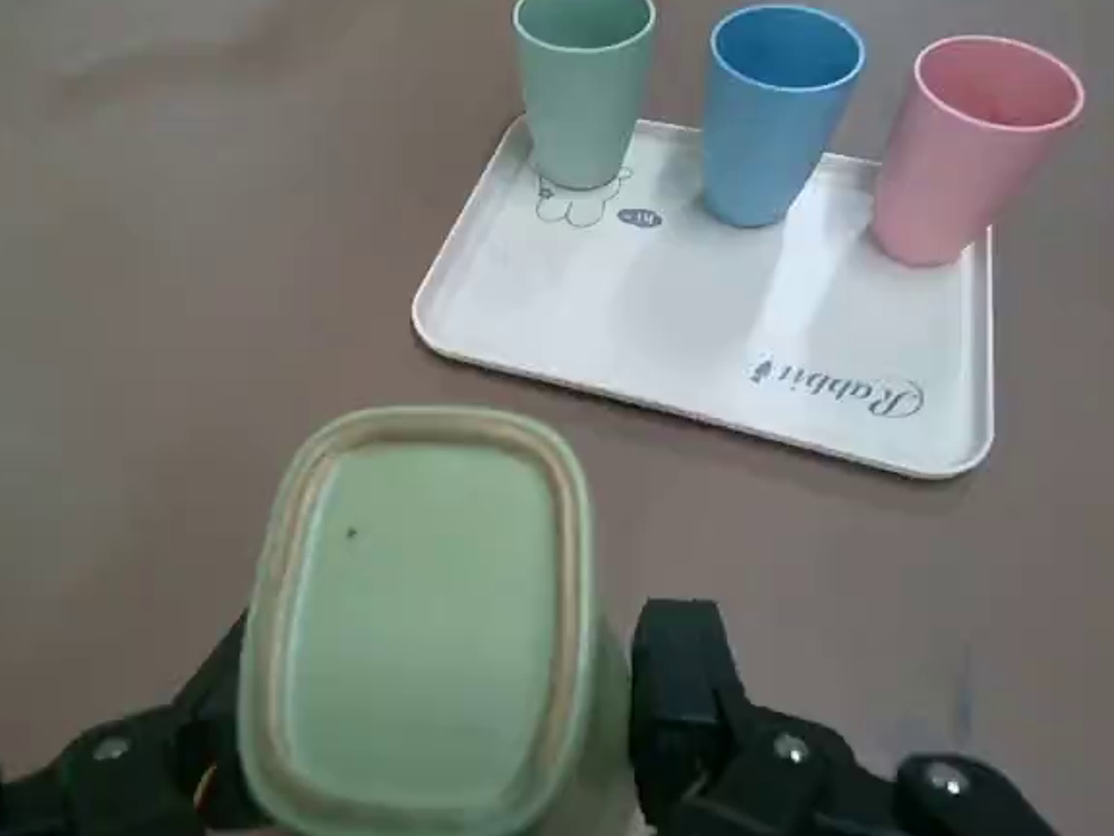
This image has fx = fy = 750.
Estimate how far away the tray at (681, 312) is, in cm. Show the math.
Actual size ≈ 31.0 cm
Opposite edges: (463, 209), (993, 345)
Size in the image = √((993 − 463)² + (345 − 209)²) = 547 px
Distance = focal length × actual size ÷ size in the image = 750 × 31.0 ÷ 547 = 42.5 cm
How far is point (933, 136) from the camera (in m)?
0.366
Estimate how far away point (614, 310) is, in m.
0.425
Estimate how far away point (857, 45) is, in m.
0.384
